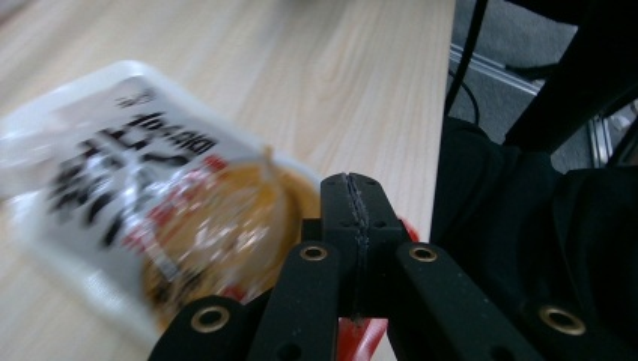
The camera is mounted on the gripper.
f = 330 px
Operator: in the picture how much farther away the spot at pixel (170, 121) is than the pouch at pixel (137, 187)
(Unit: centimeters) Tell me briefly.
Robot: Approximately 2.5cm.
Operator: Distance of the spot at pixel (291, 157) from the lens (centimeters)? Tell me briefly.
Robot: 15.7cm or so.
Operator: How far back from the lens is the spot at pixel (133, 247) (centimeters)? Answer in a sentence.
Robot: That's 10.9cm.
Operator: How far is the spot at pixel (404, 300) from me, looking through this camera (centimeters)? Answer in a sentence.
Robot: I'd say 6.4cm.
